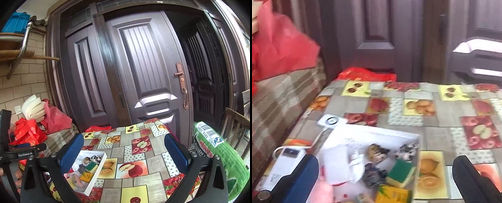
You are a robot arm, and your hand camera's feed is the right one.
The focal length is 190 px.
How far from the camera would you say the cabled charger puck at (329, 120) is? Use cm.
roughly 61.7 centimetres
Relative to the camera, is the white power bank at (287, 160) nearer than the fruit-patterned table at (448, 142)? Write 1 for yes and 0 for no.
1
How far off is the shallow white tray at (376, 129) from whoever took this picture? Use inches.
roughly 21.2 inches
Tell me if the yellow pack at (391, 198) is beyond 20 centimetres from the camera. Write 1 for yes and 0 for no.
1
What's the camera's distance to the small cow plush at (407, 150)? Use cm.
roughly 43.9 centimetres
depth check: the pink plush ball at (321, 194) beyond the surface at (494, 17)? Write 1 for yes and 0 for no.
0
